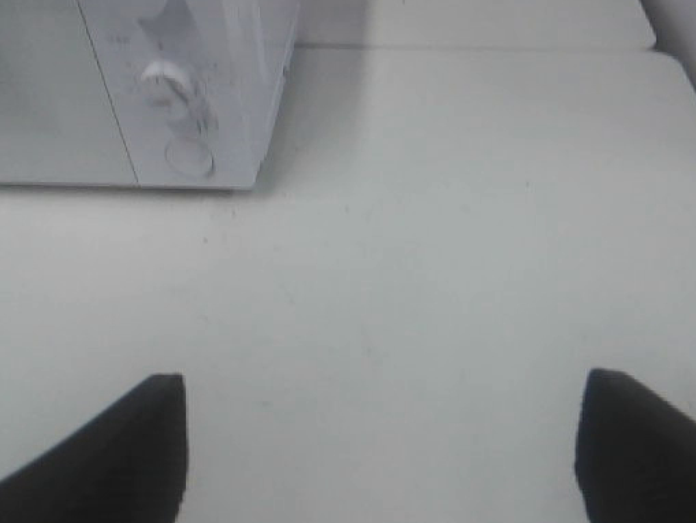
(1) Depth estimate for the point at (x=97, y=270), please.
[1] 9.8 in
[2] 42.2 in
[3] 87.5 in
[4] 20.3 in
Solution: 4
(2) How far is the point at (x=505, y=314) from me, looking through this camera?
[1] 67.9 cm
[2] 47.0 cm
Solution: 2
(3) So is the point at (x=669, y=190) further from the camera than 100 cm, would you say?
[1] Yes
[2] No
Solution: 2
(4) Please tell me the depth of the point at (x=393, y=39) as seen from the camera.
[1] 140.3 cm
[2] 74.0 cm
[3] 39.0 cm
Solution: 2
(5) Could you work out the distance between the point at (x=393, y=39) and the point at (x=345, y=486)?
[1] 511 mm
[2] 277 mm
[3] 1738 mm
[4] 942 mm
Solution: 1
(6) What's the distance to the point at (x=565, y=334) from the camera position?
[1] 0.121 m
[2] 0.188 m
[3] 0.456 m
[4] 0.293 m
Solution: 3
